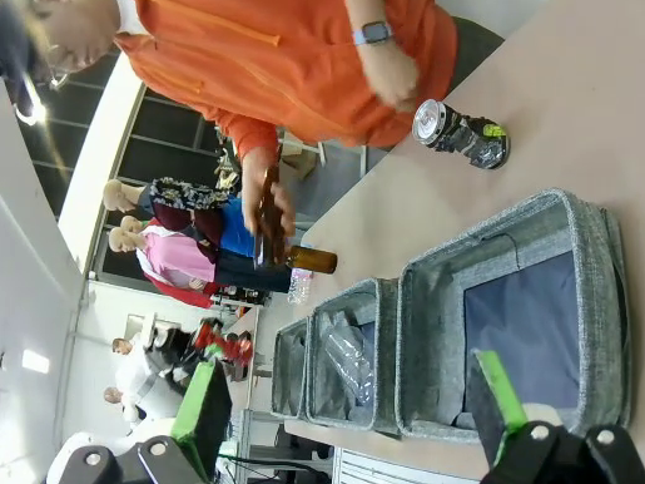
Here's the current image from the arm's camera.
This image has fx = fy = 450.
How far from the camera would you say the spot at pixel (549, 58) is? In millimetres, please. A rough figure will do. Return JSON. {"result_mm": 497}
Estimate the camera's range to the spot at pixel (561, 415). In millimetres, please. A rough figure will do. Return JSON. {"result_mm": 373}
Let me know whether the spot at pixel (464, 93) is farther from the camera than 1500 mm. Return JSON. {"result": false}
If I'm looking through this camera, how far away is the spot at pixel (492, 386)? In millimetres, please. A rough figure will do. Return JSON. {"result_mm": 113}
